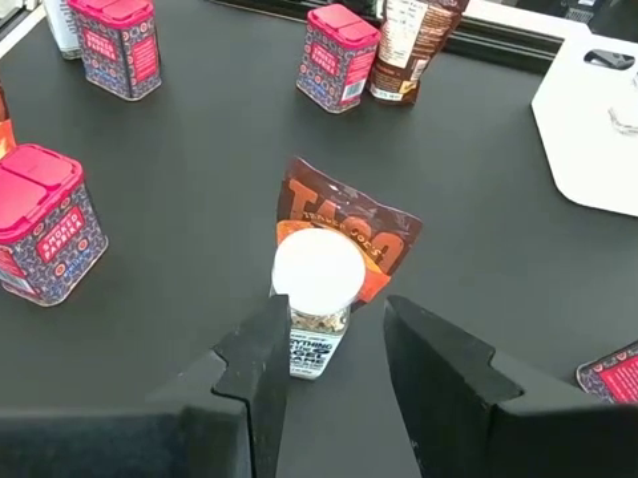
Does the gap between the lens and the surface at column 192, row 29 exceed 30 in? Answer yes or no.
no
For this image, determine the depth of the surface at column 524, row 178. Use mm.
Roughly 452 mm.
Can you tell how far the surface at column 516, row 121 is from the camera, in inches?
About 20.1 in from the camera.
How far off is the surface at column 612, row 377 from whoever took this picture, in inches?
Close to 11.6 in.
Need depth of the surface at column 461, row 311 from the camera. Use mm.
The surface at column 461, row 311 sits about 341 mm away.
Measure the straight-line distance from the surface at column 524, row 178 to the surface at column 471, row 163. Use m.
They're about 0.057 m apart.
